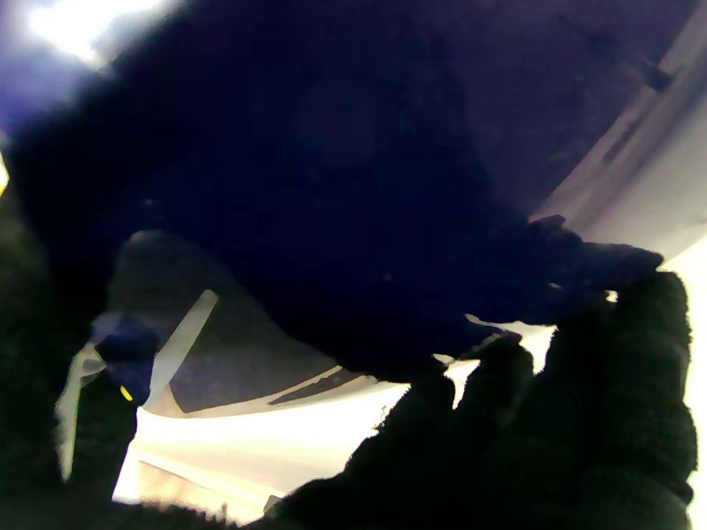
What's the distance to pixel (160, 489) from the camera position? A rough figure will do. 68 centimetres.
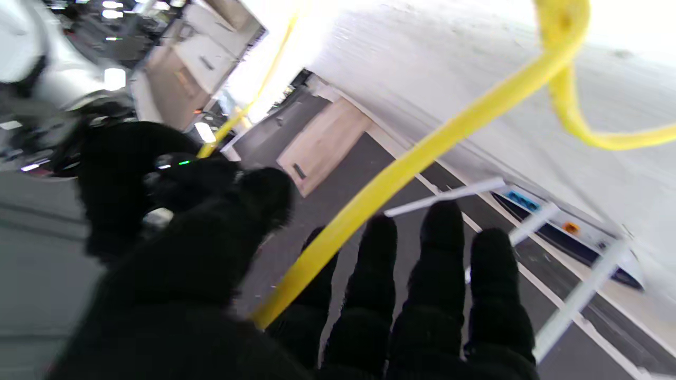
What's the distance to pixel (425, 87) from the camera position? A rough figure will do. 35 centimetres.
